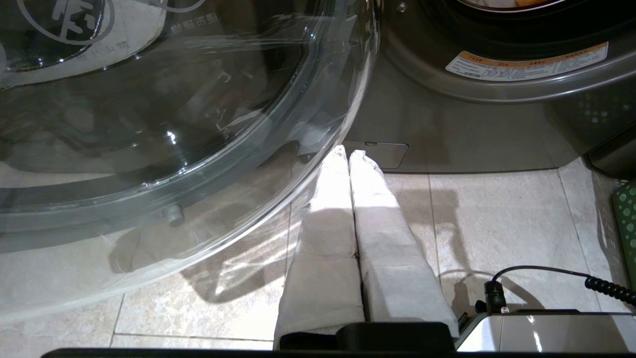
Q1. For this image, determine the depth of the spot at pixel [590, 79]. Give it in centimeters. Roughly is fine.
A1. 52cm

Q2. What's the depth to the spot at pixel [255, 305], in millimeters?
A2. 674mm

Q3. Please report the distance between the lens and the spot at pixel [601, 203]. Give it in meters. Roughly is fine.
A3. 0.77m

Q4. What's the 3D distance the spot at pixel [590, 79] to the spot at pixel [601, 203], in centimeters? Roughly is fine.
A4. 41cm

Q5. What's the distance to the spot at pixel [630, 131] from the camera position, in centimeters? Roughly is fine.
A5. 69cm

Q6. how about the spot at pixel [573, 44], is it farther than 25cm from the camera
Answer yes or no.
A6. Yes

